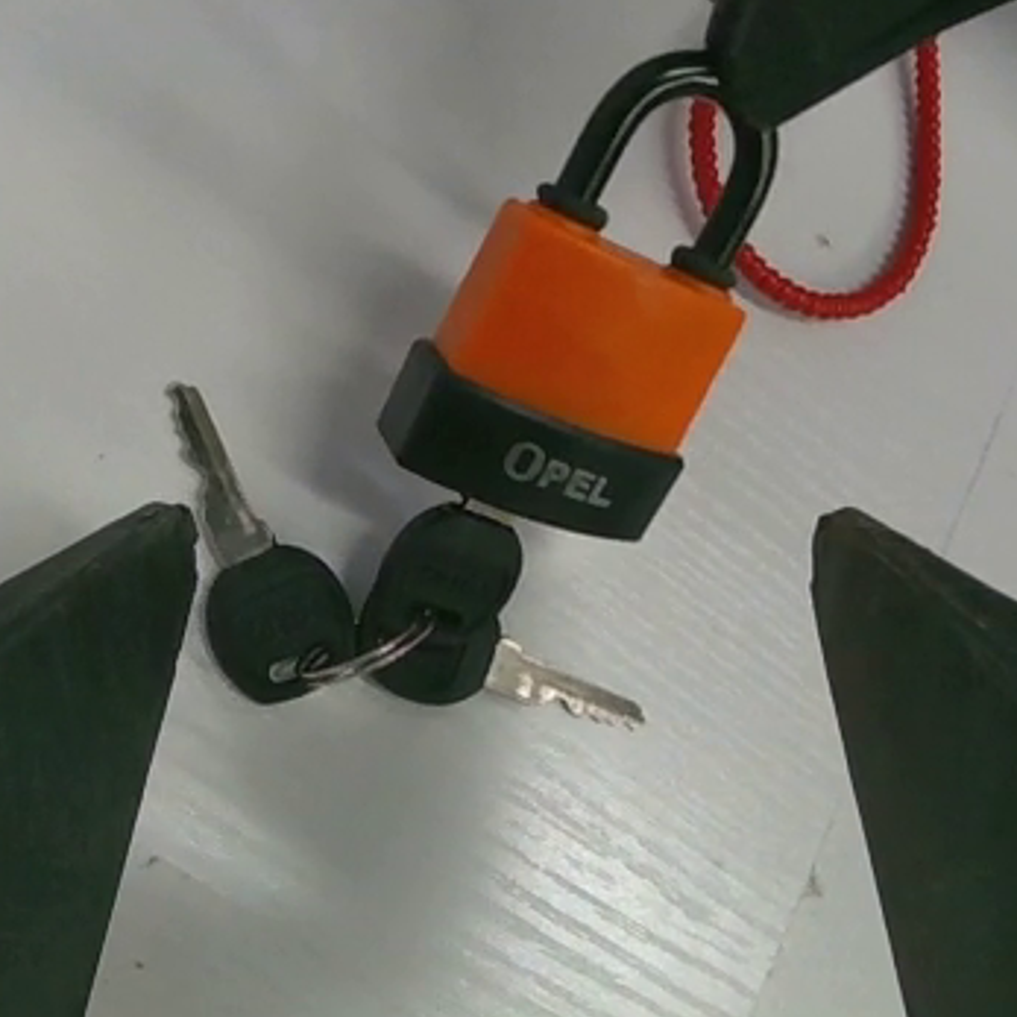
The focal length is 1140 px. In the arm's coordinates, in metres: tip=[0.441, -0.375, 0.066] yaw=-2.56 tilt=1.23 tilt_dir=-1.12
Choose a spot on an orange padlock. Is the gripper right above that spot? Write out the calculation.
Orange padlock: pixel (549, 405)
Going straight down, the gripper lands at: (431, 566)
Offset right in the image ≈ 0.009 m
Offset up in the image ≈ 0.019 m
Image right, in the arm's axes = (cos(yaw), sin(yaw)) = (cos(-2.56), sin(-2.56)) = (-0.836, -0.549)
Image up, in the arm's axes = (-sin(yaw), cos(yaw)) = (0.549, -0.836)
Move = offset right × image right + offset up × image up = 0.009 × (-0.836, -0.549) + 0.019 × (0.549, -0.836) = (0.003, -0.021) m
Goal = tip + move = (0.441, -0.375) + (0.003, -0.021) = (0.444, -0.396) m
Distance to move = √(0.003² + (-0.021)²) = 0.021 m
Lined up (within 0.02 m)? 0.021 ≥ 0.02, so no
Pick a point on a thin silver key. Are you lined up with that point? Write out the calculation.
Thin silver key: pixel (514, 678)
Going straight down, the gripper lands at: (431, 566)
Offset right in the image ≈ 0.021 m
Offset up in the image ≈ -0.015 m
Image right, in the arm's axes = (cos(yaw), sin(yaw)) = (cos(-2.56), sin(-2.56)) = (-0.836, -0.549)
Image up, in the arm's axes = (-sin(yaw), cos(yaw)) = (0.549, -0.836)
Move = offset right × image right + offset up × image up = 0.021 × (-0.836, -0.549) + (-0.015) × (0.549, -0.836) = (-0.026, 0.001) m
Goal = tip + move = (0.441, -0.375) + (-0.026, 0.001) = (0.415, -0.374) m
Distance to move = √((-0.026)² + 0.001²) = 0.026 m
Lined up (within 0.02 m)? 0.026 ≥ 0.02, so no
